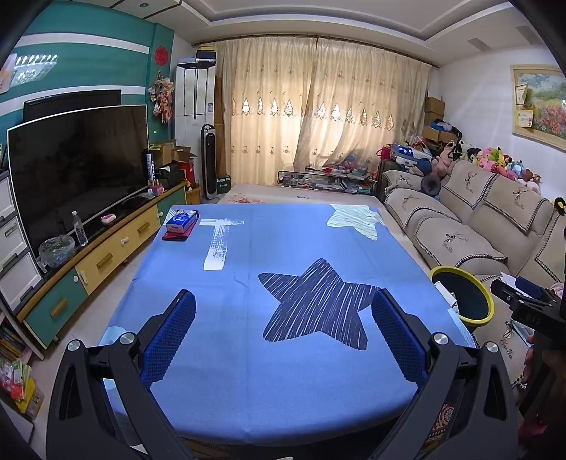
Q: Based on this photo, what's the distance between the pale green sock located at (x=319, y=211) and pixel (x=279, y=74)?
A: not in the image
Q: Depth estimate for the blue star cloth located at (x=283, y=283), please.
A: 14.8 inches
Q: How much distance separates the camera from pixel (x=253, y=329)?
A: 11.3 inches
